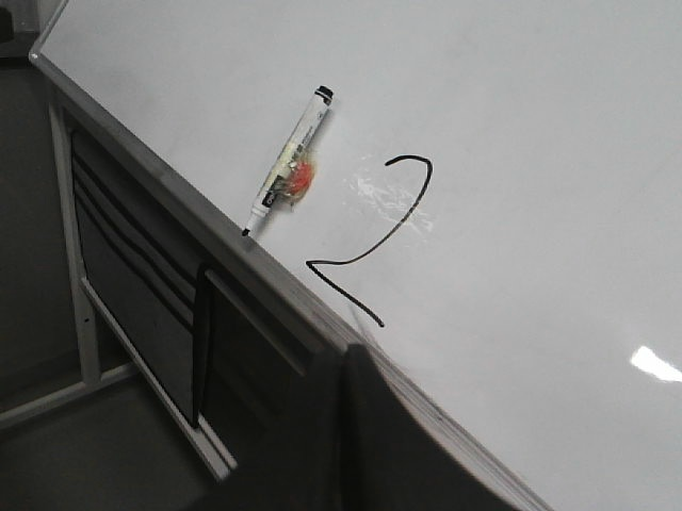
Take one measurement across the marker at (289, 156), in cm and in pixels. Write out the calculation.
True size ≈ 13.9 cm
Endpoints: (244, 236), (329, 88)
Apparent size = √((329 − 244)² + (236 − 88)²) = 171 px
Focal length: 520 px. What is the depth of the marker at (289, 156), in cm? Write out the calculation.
Depth = focal length × true size / apparent size = 520 × 13.9 / 171 = 42.3 cm
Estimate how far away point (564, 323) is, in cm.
30.7
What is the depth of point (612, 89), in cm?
32.2
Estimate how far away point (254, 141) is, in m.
0.481
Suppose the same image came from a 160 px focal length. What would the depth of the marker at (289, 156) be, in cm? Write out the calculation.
Depth = focal length × true size / apparent size = 160 × 13.9 / 171 = 13.0 cm
